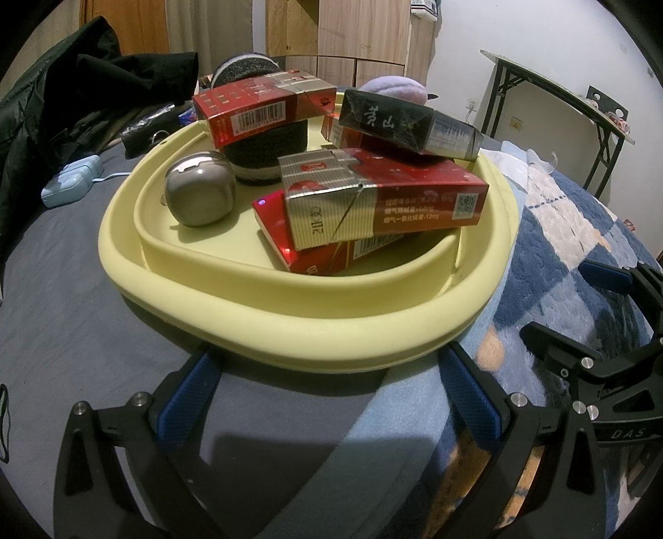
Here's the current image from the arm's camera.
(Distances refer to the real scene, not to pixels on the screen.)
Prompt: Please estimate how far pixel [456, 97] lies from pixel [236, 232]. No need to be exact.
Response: approximately 81in

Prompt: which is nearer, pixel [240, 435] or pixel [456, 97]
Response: pixel [240, 435]

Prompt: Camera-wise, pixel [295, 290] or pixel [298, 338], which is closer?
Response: pixel [298, 338]

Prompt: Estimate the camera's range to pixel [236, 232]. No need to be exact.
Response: approximately 6in

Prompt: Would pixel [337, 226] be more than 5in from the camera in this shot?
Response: nope

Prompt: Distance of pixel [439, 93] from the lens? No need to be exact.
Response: approximately 57in

